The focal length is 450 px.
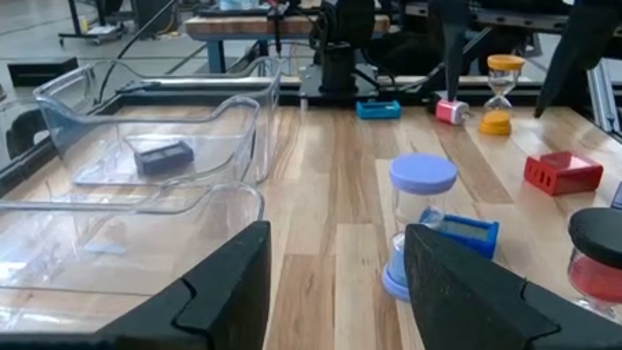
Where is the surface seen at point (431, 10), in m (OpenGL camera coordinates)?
(0.095, 0.130, -0.355)

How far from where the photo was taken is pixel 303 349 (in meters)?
0.263

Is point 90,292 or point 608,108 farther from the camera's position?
point 608,108

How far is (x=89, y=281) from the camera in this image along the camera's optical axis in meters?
0.320

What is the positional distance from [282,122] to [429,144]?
193 mm

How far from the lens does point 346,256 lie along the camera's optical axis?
1.101ft

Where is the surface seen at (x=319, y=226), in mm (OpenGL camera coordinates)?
(7, -42, -373)

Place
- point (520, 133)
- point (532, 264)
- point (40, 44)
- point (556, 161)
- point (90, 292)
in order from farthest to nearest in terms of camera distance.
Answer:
1. point (40, 44)
2. point (520, 133)
3. point (556, 161)
4. point (532, 264)
5. point (90, 292)

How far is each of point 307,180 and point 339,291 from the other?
0.526ft

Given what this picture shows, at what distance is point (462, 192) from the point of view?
45.3 cm

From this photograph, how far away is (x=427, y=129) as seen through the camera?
600 mm

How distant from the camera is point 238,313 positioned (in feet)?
0.239

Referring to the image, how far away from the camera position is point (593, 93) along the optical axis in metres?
0.646

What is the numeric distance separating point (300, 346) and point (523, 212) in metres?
0.260

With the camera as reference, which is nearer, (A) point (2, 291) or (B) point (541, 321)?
(B) point (541, 321)

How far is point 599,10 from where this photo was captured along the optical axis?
0.317 meters

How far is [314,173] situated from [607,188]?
305 mm

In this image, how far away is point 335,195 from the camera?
415mm

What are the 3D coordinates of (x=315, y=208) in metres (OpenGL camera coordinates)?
(0.004, -0.029, -0.396)

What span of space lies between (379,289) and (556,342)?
0.255 m

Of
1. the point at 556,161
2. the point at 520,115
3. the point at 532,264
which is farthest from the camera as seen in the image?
the point at 520,115

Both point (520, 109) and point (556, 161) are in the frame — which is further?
point (520, 109)

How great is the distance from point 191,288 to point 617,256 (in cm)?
22.9
